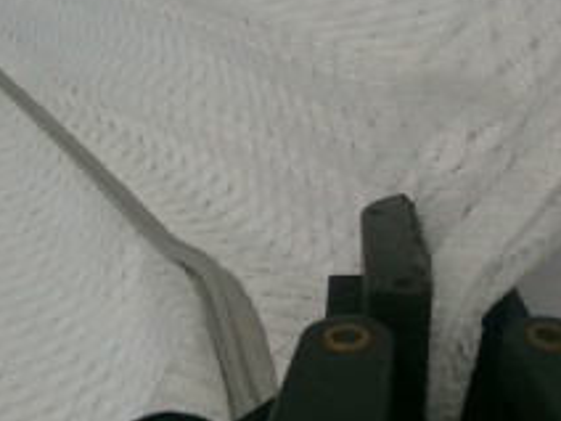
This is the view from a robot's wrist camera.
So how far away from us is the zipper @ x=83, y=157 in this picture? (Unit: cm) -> 20.1 cm.
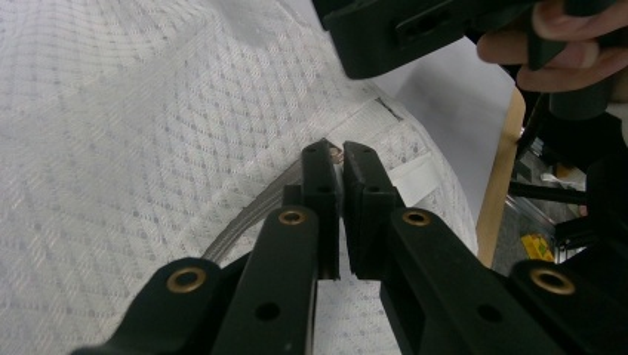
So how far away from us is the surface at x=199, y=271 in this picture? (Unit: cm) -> 6.2 cm.
